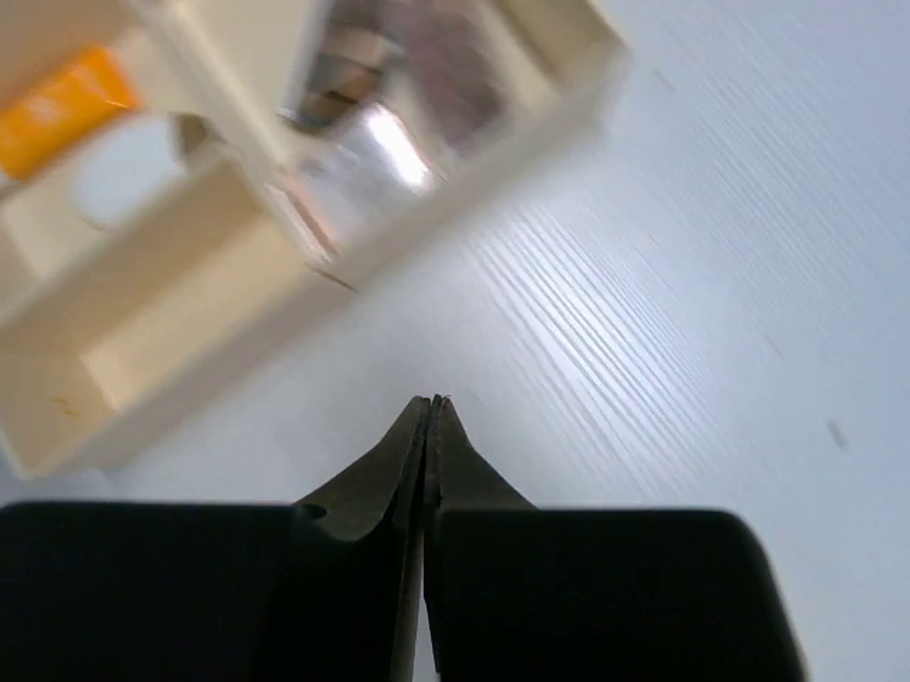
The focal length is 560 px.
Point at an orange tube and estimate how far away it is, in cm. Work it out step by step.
Position in the image: (87, 93)
Endpoints: (36, 88), (72, 145)
Size in pixels = sqrt((72 - 36)^2 + (145 - 88)^2) = 67 px
Real size ≈ 3.7 cm
Depth = focal length * real size / size in pixels = 560 * 3.7 / 67 = 30.9 cm
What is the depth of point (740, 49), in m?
0.302
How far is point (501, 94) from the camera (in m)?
0.301
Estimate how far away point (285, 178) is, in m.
0.300
